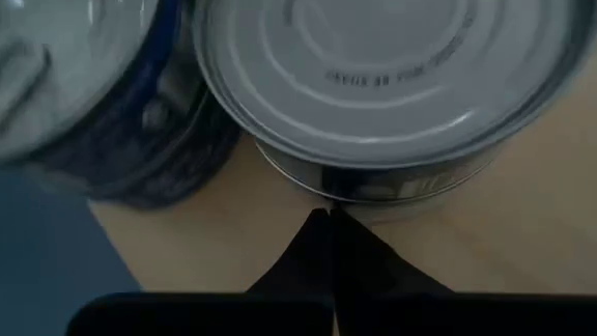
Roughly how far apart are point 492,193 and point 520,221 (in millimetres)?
12

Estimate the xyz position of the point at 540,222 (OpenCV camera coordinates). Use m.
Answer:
(0.081, 0.018, 0.114)

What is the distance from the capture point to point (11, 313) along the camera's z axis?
0.290 m

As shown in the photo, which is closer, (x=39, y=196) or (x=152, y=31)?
(x=152, y=31)

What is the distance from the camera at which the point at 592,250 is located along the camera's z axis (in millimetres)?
108

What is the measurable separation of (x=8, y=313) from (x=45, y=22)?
0.315 metres

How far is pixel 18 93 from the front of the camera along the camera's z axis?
0.296 ft

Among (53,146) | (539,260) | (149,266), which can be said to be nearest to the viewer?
(53,146)

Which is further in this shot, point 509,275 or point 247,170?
point 247,170

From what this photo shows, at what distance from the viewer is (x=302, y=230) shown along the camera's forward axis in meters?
0.090

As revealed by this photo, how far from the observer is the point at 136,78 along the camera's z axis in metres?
0.088

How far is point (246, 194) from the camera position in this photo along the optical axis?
0.453 feet

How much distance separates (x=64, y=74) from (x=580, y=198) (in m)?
0.166

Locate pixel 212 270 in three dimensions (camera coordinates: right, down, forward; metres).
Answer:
(-0.033, 0.040, 0.130)

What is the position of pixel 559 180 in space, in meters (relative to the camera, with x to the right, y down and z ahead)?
(0.090, 0.005, 0.117)

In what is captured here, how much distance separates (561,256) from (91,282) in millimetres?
329

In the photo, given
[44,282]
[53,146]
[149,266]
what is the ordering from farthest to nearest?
[44,282]
[149,266]
[53,146]

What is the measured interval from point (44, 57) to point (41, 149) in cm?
2.8

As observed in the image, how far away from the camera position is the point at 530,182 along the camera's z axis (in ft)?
0.390

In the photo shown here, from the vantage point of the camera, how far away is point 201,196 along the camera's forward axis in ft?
0.463

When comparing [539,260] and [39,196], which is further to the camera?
[39,196]

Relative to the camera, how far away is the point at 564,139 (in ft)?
0.399

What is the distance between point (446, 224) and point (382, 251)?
0.054 m
